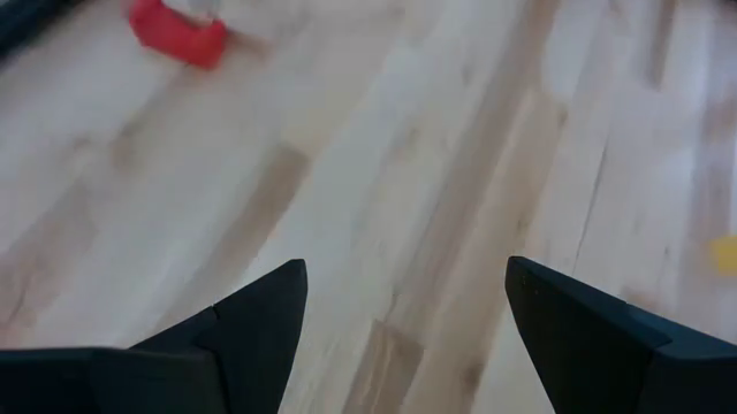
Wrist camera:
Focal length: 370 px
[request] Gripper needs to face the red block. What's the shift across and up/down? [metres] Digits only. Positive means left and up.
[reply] 0.148, 0.079
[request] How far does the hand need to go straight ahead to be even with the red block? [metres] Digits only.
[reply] 0.213
